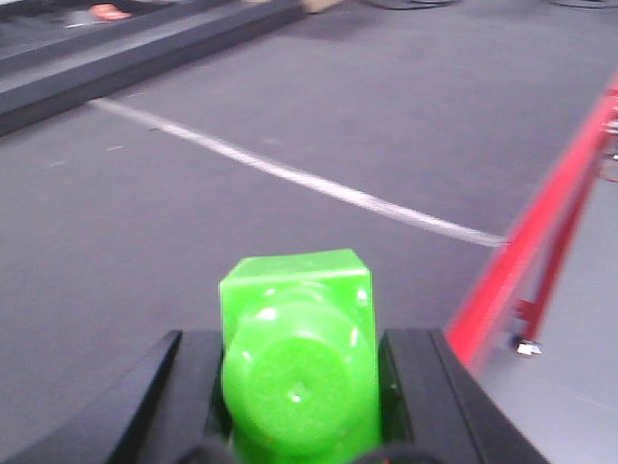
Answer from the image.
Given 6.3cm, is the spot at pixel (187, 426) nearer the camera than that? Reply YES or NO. NO
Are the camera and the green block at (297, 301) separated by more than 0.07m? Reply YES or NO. YES
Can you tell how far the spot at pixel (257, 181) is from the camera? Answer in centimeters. Approx. 84.0cm
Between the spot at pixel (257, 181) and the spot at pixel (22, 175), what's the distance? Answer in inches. Approx. 15.7in
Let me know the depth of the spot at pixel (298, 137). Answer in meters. Approx. 0.961m
